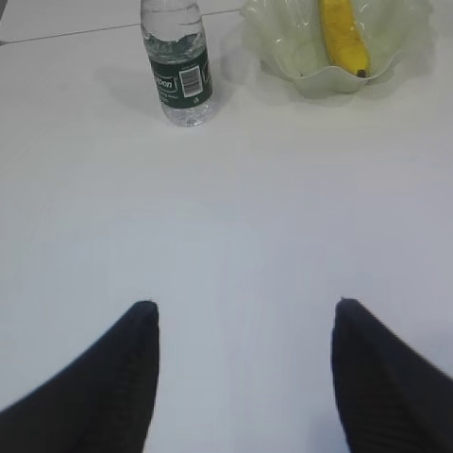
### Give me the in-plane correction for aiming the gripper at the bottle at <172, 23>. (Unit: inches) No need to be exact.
About 2 in to the left and 3 in up.

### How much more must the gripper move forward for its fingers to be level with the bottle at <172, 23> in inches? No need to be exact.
14 in forward.

